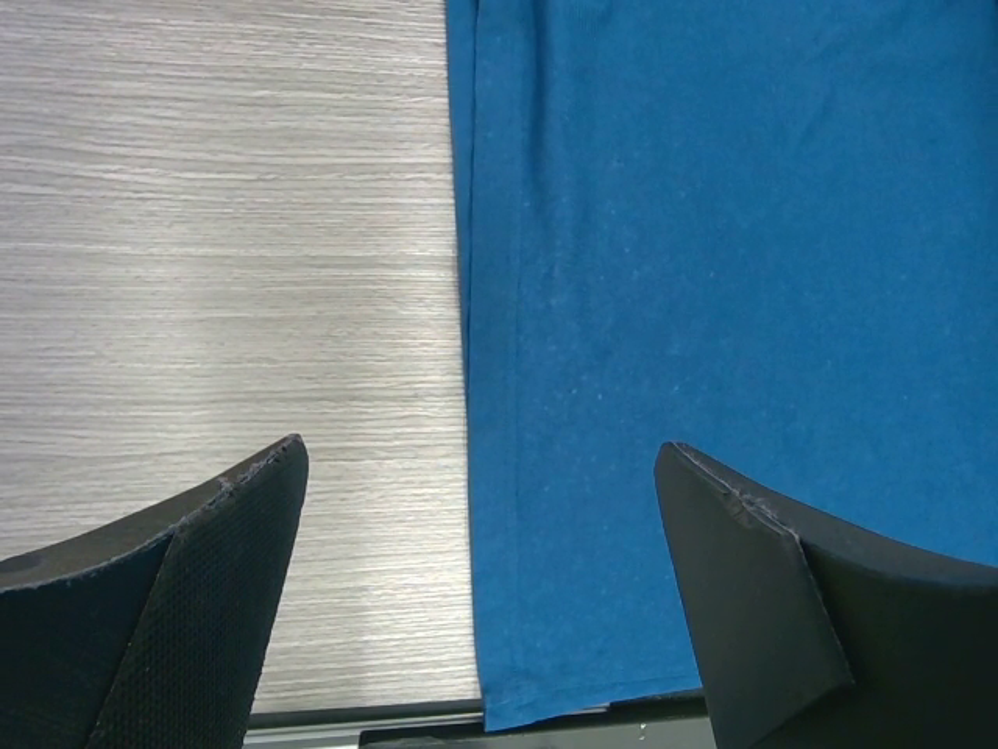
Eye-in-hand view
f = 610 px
[request] Is the gripper more to the left than the blue cloth seen at (729, 202) is?
[reply] Yep.
[request] How far is the blue cloth seen at (729, 202) in front of your fingers, counting only the gripper's forward direction? Measure in cm. Reply in plain English.
[reply] Around 19.6 cm to go.
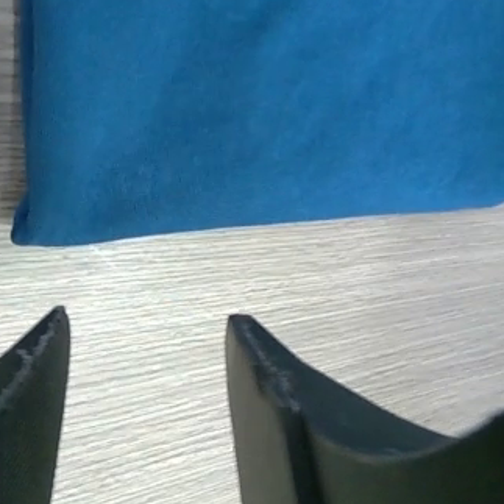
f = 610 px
[request] Is the gripper more to the left than the blue cloth seen at (259, 46) is?
[reply] Yep.
[request] How far is the blue cloth seen at (259, 46) in front of your fingers, counting only the gripper's forward direction? Measure in cm. Reply in plain English.
[reply] Around 9.3 cm to go.
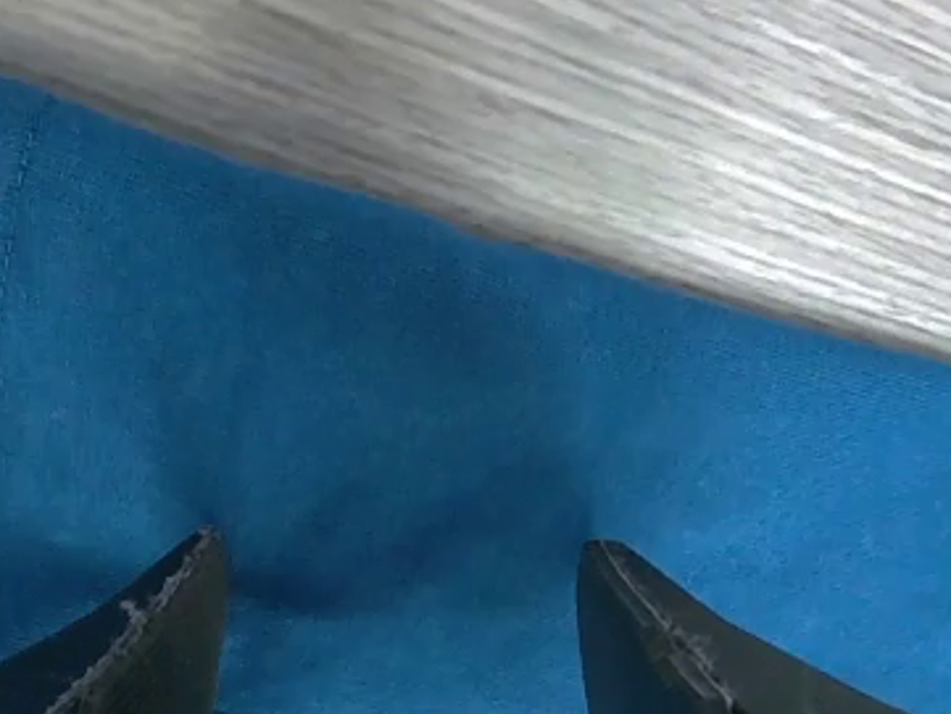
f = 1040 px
[request] Is the gripper more to the left than the blue cloth seen at (69, 338) is?
[reply] Nope.
[request] How far is the blue cloth seen at (69, 338) in front of your fingers, counting only the gripper's forward direction? Measure in cm. Reply in plain English.
[reply] Around 1.1 cm to go.
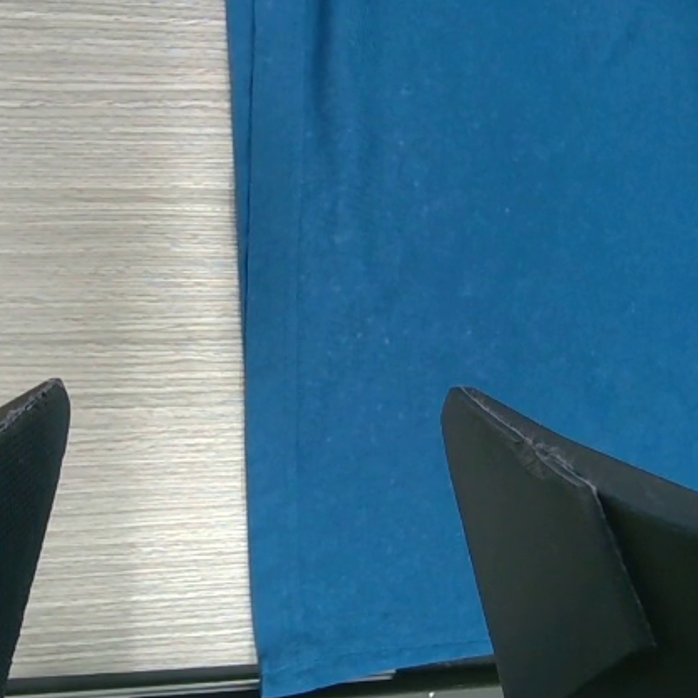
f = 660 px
[request] Is the gripper more to the left than the blue cloth seen at (521, 131) is?
[reply] Yep.
[request] How far is the blue cloth seen at (521, 131) in front of your fingers, counting only the gripper's forward direction? Measure in cm. Reply in plain English.
[reply] Around 19.5 cm to go.
